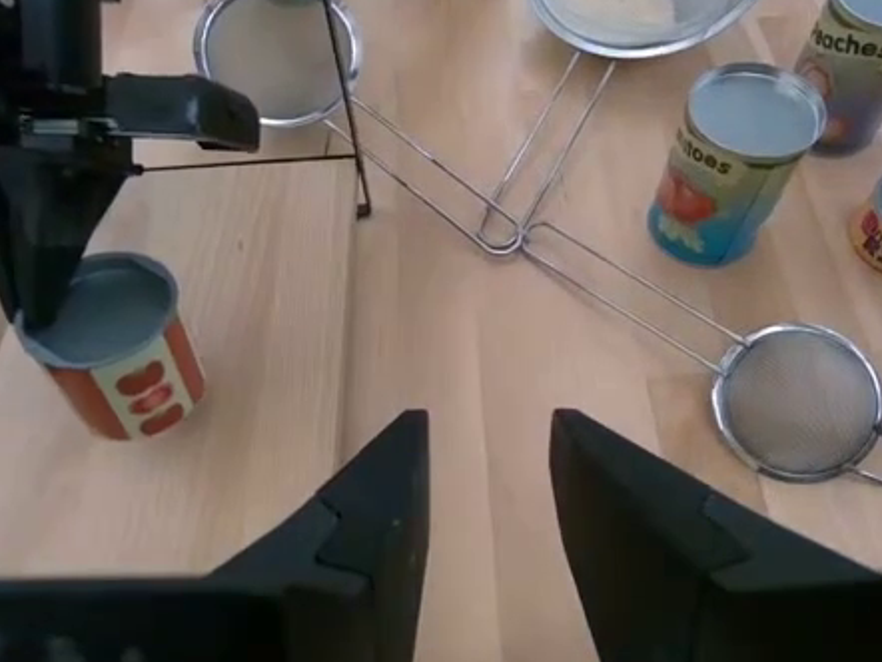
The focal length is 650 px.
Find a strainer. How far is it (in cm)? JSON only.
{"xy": [795, 395], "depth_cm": 32.5}
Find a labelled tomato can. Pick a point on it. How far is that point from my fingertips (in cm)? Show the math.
Where the fingertips would meet: pixel (500, 443), depth: about 10.9 cm
Labelled tomato can: pixel (112, 349), depth: about 27.4 cm
Ahead = object depth - fingertip depth = 27.4 - 10.9 = 16.5 cm
Right of the fingertips: about -14.9 cm
Down from the fingertips: about -1.1 cm
Straight-line distance = sqrt(ahead^2 + right^2 + down^2) = sqrt(16.5^2 + (-14.9)^2 + (-1.1)^2) = 22.3 cm
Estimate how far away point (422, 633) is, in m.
0.315
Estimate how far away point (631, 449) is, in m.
0.088
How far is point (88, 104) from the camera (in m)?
0.236
